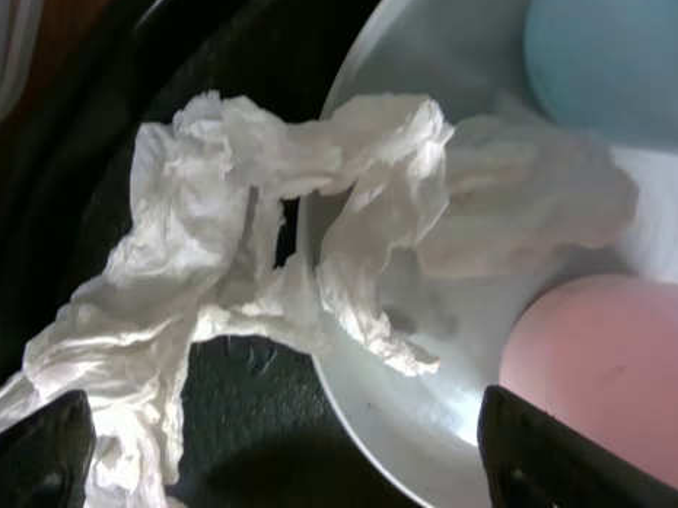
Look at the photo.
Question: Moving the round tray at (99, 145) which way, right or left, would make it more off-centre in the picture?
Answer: left

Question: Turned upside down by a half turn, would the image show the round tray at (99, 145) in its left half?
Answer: no

